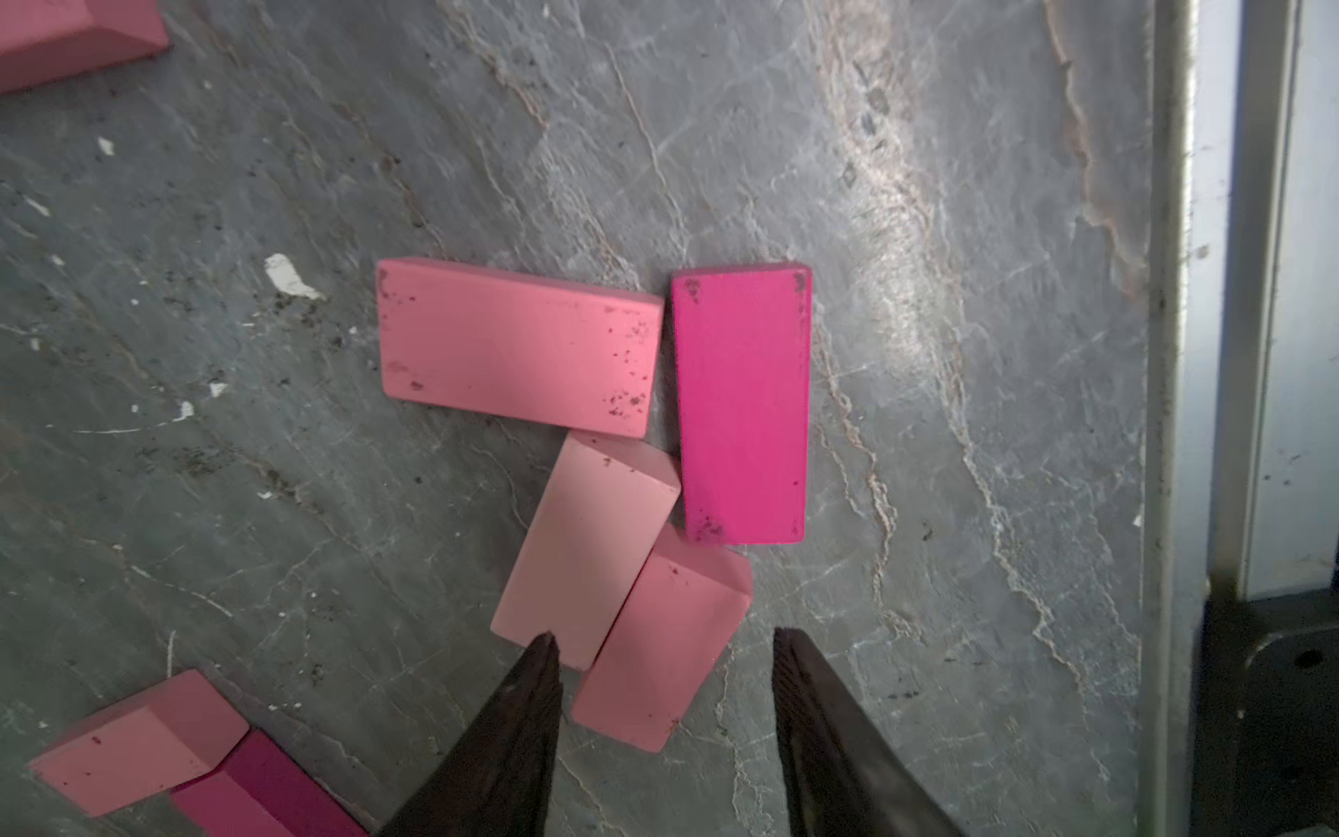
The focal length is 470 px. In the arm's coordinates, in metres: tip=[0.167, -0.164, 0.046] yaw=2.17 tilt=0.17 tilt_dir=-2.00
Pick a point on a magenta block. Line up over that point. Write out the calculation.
Magenta block: pixel (739, 406)
Spot straight below the gripper: (676, 580)
Error right in the image ≈ 0.014 m
Error up in the image ≈ 0.045 m
Image right, in the arm's axes = (cos(yaw), sin(yaw)) = (cos(2.17), sin(2.17)) = (-0.564, 0.826)
Image up, in the arm's axes = (-sin(yaw), cos(yaw)) = (-0.826, -0.564)
Move = error right * image right + error up * image up = 0.014 * (-0.564, 0.826) + 0.045 * (-0.826, -0.564) = (-0.045, -0.014) m
New position = tip + move = (0.167, -0.164) + (-0.045, -0.014) = (0.122, -0.178) m
Distance to move = sqrt((-0.045)^2 + (-0.014)^2) = 0.047 m
Lined up before the move (within 0.02 m)? 0.047 >= 0.02, so no
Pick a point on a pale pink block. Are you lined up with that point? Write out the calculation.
Pale pink block: pixel (587, 552)
Spot straight below the gripper: (676, 580)
Error right in the image ≈ -0.023 m
Error up in the image ≈ 0.006 m
Image right, in the arm's axes = (cos(yaw), sin(yaw)) = (cos(2.17), sin(2.17)) = (-0.564, 0.826)
Image up, in the arm's axes = (-sin(yaw), cos(yaw)) = (-0.826, -0.564)
Move = error right * image right + error up * image up = -0.023 * (-0.564, 0.826) + 0.006 * (-0.826, -0.564) = (0.008, -0.022) m
New position = tip + move = (0.167, -0.164) + (0.008, -0.022) = (0.175, -0.186) m
Distance to move = sqrt(0.008^2 + (-0.022)^2) = 0.023 m
Lined up (within 0.02 m)? 0.023 >= 0.02, so no
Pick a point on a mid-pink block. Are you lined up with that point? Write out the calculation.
Mid-pink block: pixel (652, 673)
Spot straight below the gripper: (676, 580)
Error right in the image ≈ -0.006 m
Error up in the image ≈ -0.031 m
Image right, in the arm's axes = (cos(yaw), sin(yaw)) = (cos(2.17), sin(2.17)) = (-0.564, 0.826)
Image up, in the arm's axes = (-sin(yaw), cos(yaw)) = (-0.826, -0.564)
Move = error right * image right + error up * image up = -0.006 * (-0.564, 0.826) + (-0.031) * (-0.826, -0.564) = (0.029, 0.013) m
New position = tip + move = (0.167, -0.164) + (0.029, 0.013) = (0.196, -0.151) m
Distance to move = sqrt(0.029^2 + 0.013^2) = 0.032 m
Lined up (within 0.02 m)? 0.032 >= 0.02, so no
